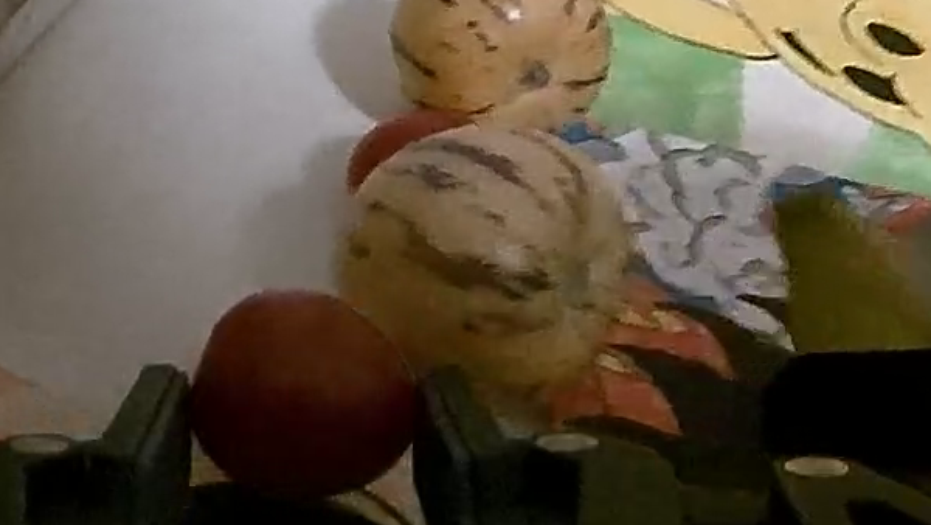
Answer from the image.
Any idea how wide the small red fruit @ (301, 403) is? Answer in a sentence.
The breadth of the small red fruit @ (301, 403) is about 2.9 cm.
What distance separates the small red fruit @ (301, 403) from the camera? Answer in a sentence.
The small red fruit @ (301, 403) lies at roughly 14.3 cm from the camera.
